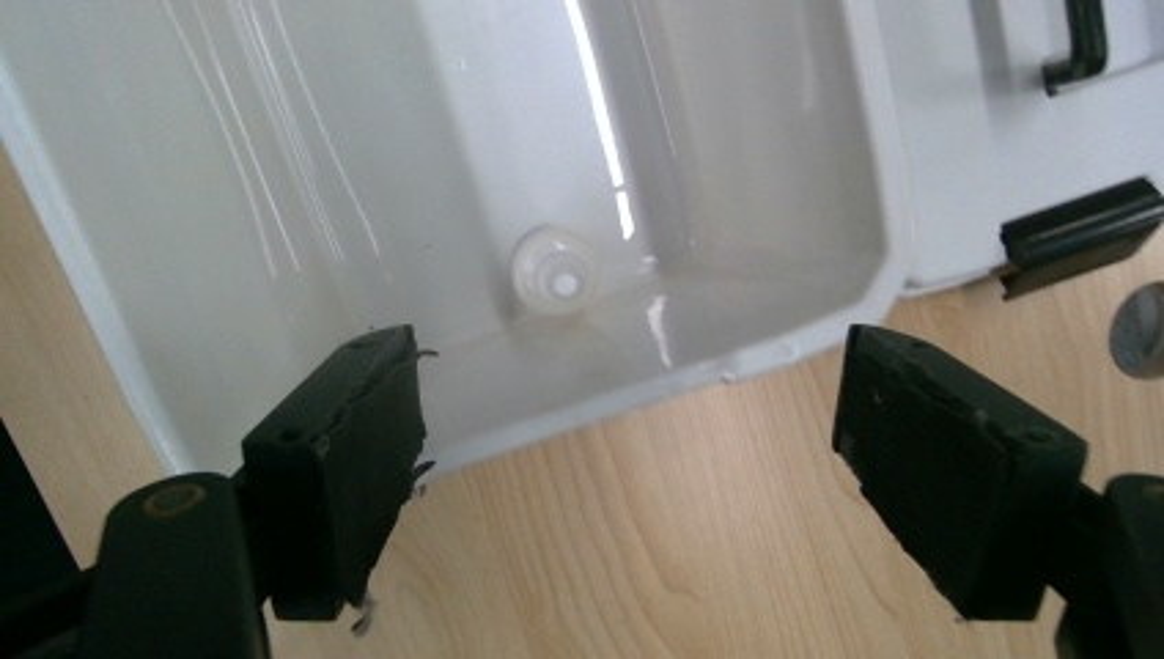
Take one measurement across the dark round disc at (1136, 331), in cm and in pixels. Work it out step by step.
Actual size ≈ 4.4 cm
Endpoints: (1136, 289), (1136, 377)
Size in the image = 377 − 289 = 88 px
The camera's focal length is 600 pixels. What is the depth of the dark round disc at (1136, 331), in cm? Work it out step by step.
Distance from the camera = focal length × actual size ÷ size in the image = 600 × 4.4 ÷ 88 = 30.0 cm
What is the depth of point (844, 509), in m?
0.288
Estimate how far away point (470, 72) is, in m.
0.240
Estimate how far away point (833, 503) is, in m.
0.288
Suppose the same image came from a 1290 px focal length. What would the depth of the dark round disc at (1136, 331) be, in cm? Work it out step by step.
Distance from the camera = focal length × actual size ÷ size in the image = 1290 × 4.4 ÷ 88 = 64.5 cm
